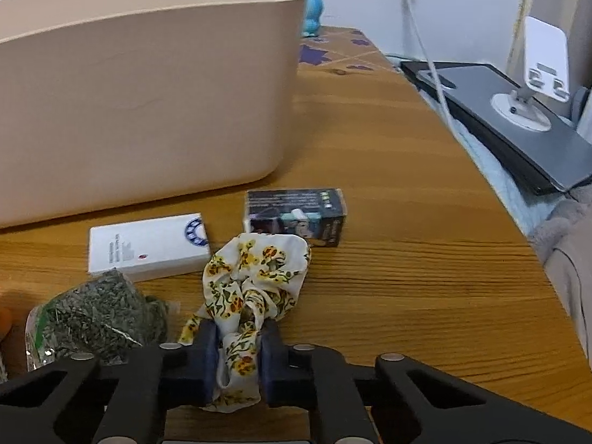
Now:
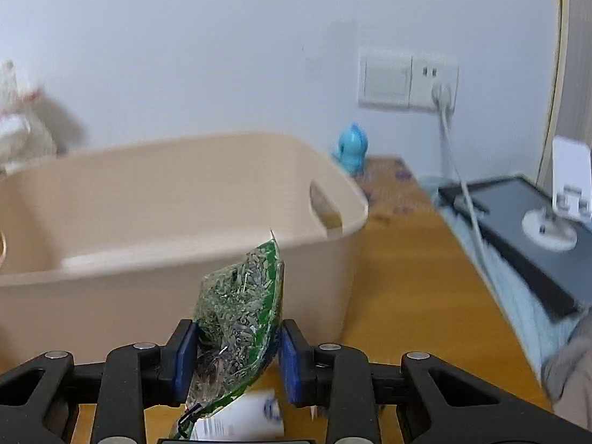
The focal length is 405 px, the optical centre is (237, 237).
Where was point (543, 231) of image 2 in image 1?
[514, 111]
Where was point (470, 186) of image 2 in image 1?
[436, 63]
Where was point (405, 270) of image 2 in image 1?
[361, 114]
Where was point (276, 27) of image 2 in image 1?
out of view
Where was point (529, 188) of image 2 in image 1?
[499, 75]
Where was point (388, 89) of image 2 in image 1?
out of view
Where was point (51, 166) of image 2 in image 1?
out of view
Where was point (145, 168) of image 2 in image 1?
[73, 7]
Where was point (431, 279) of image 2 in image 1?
[391, 124]
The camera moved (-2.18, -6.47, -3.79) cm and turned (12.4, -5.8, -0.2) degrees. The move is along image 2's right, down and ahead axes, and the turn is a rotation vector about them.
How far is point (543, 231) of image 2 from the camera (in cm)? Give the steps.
In image 1: (514, 111)
Lens distortion: too large to triangulate
Depth ≈ 44.1 cm
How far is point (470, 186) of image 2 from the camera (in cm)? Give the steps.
In image 1: (436, 63)
Lens distortion: too large to triangulate
Depth ≈ 56.3 cm
